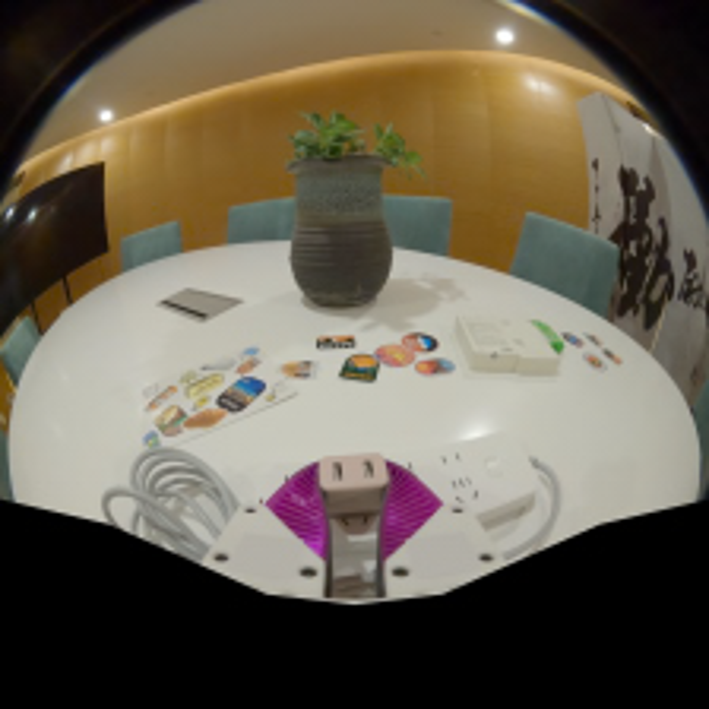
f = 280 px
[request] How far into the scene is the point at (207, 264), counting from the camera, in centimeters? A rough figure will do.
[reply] I'd estimate 95 cm.
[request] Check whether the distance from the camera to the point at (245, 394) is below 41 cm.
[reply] Yes.
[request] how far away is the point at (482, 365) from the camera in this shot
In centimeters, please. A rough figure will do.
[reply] Its depth is about 34 cm.
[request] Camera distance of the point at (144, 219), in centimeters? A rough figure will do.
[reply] Roughly 213 cm from the viewpoint.
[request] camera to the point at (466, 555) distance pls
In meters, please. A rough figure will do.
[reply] Approximately 0.06 m.
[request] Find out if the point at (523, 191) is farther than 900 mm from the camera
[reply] Yes.
